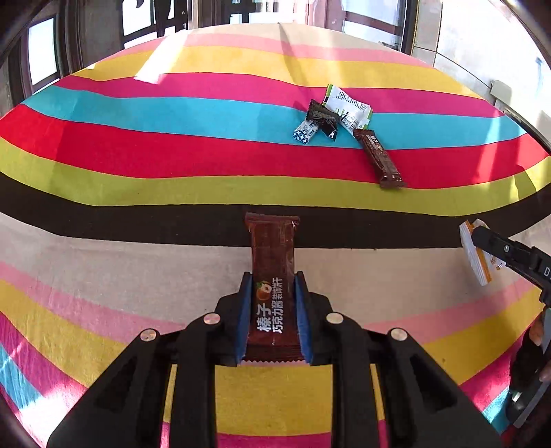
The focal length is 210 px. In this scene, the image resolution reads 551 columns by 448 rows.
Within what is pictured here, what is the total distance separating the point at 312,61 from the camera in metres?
0.228

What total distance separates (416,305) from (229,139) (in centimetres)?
26.0

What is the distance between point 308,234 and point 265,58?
252mm

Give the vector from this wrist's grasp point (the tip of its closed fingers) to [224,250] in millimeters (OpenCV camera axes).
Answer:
(-36, -18, 20)

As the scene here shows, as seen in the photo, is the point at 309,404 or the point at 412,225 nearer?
the point at 309,404

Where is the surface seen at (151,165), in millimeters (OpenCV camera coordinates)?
(-141, -69, 207)

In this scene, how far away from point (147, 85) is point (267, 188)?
0.248 metres

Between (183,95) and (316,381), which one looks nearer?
(316,381)

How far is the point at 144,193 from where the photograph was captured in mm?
188

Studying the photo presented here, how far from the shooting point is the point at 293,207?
18.2 cm

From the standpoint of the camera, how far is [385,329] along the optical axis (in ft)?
0.373

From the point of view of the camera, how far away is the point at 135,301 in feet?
0.387

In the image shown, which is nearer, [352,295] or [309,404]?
[309,404]

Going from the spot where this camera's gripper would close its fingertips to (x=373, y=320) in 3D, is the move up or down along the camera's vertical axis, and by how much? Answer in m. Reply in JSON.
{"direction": "down", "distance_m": 0.027}

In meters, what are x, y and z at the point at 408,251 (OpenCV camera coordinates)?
(0.114, 0.021, 0.155)

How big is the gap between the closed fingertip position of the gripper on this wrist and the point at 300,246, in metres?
0.038

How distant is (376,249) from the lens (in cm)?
15.6

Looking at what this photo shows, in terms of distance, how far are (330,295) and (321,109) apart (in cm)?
22.3

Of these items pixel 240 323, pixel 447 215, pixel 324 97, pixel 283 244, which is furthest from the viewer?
pixel 324 97

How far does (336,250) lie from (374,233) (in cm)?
4.2

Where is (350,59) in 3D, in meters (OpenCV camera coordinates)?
(0.110, -0.244, 0.224)

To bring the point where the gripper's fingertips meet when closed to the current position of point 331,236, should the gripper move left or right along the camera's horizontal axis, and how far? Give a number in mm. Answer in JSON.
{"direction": "right", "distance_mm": 44}

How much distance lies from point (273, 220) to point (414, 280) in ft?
0.391

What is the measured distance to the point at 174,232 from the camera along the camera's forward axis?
0.521ft

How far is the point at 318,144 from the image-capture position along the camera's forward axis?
254 mm

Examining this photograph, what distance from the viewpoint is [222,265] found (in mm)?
142

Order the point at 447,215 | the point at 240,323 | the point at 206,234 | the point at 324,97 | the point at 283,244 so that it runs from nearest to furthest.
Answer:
the point at 240,323 → the point at 283,244 → the point at 206,234 → the point at 447,215 → the point at 324,97
